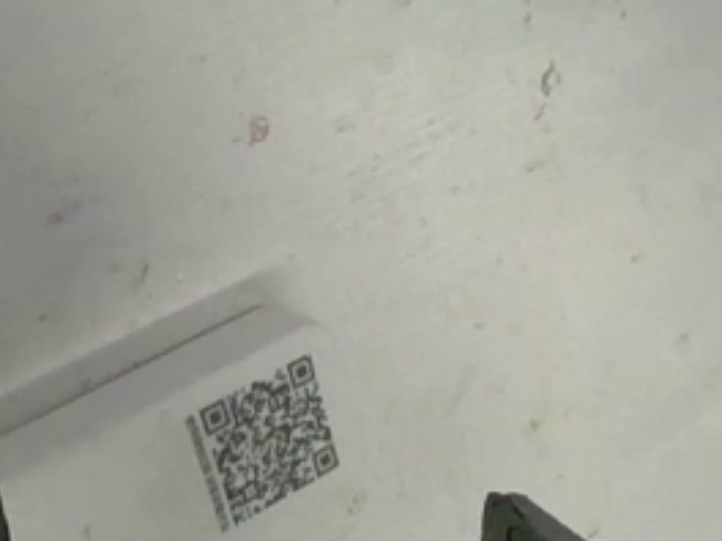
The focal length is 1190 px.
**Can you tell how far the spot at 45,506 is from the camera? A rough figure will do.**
20 centimetres.

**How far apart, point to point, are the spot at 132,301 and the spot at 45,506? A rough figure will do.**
4 centimetres.

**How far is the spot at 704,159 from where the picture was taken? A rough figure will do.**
31 centimetres.

